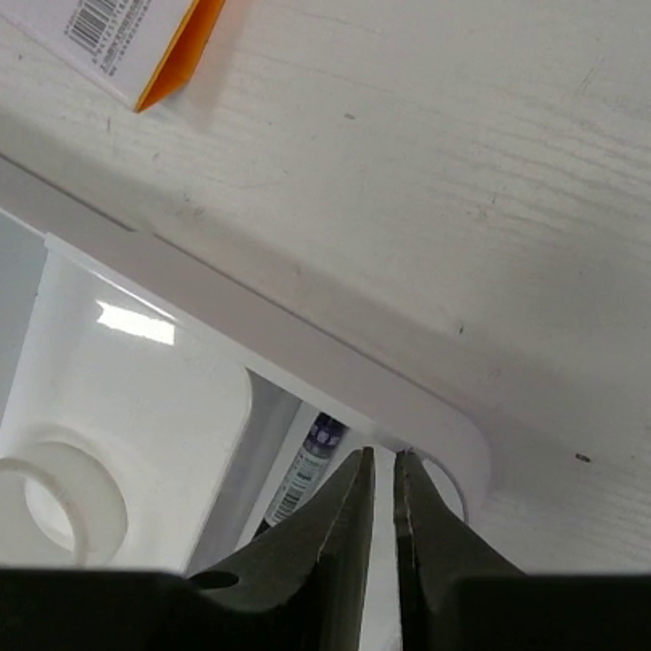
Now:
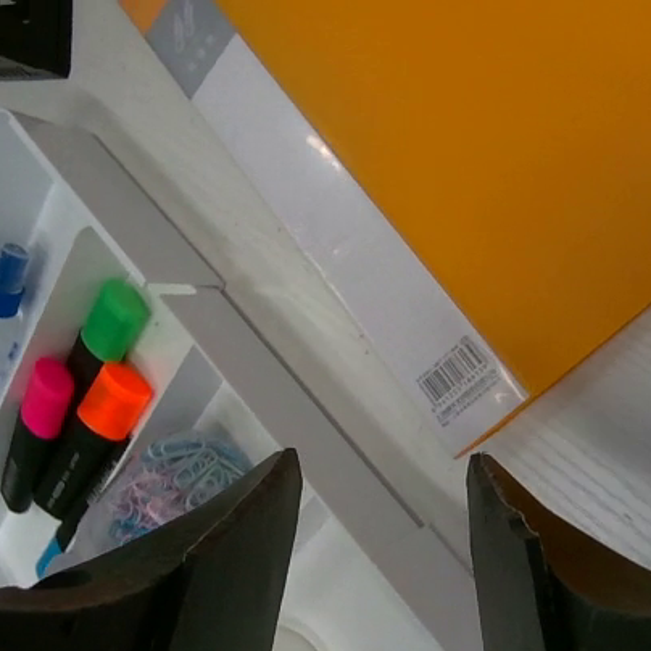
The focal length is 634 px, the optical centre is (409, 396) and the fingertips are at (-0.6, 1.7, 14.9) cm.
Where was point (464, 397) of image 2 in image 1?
[123, 29]
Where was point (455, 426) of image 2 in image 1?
[124, 69]
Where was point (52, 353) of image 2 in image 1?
out of view
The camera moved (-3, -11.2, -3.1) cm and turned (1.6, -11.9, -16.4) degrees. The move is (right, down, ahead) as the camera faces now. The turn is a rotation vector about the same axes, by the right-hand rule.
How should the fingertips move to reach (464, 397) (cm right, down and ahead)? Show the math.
In image 1: (123, 29)
Lens distortion: small
Corrected for the turn = (123, 29) rotated by (-1.6, 11.9, 16.4) degrees = (374, 27)
Parallax in y = 27 - 397 = -370 px
Pixels from centre = 27 - 396 = -369 px
Depth = (focal length * move down - pixels from centre * move ahead) / parallax = (634 * (-11.2) - (-369) * (-3.1)) / (-370) = (-7100.8 - 1143.9) / (-370) = -8244.7 / (-370) = 22.3 cm
Right of the camera = (x - centre x) * depth / focal length = (464 - 409) * 22.3 / 634 = 1.9 cm
Down from the camera = (y - centre y) * depth / focal length = (397 - 396) * 22.3 / 634 = 0.0 cm
From the fingertips = (right, down, depth) - fingertips = (1.9, 0.0, 22.3) - (-0.6, 1.7, 14.9) = (2.5, -1.7, 7.4) cm
Between the fingers? no
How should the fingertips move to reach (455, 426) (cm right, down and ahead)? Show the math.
In image 1: (124, 69)
Lens distortion: small
Corrected for the turn = (124, 69) rotated by (-1.6, 11.9, 16.4) degrees = (364, 63)
Parallax in y = 63 - 426 = -363 px
Pixels from centre = 63 - 396 = -333 px
Depth = (focal length * move down - pixels from centre * move ahead) / parallax = (634 * (-11.2) - (-333) * (-3.1)) / (-363) = (-7100.8 - 1032.3) / (-363) = -8133.1 / (-363) = 22.4 cm
Right of the camera = (x - centre x) * depth / focal length = (455 - 409) * 22.4 / 634 = 1.6 cm
Down from the camera = (y - centre y) * depth / focal length = (426 - 396) * 22.4 / 634 = 1.1 cm
From the fingertips = (right, down, depth) - fingertips = (1.6, 1.1, 22.4) - (-0.6, 1.7, 14.9) = (2.2, -0.6, 7.5) cm
Between the fingers? no
